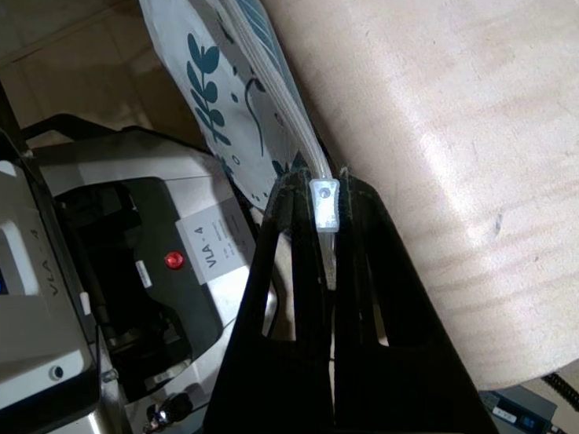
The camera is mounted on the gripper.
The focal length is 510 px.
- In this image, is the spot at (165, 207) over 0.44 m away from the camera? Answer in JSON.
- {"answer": true}
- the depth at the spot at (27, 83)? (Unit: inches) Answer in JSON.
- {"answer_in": 42.9}
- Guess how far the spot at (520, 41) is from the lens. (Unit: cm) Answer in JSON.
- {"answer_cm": 24.6}
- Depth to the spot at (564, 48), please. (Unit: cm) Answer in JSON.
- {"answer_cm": 24.5}
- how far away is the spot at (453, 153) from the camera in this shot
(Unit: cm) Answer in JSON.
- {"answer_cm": 24.1}
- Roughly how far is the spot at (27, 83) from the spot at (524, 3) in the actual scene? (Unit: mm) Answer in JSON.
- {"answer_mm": 1107}
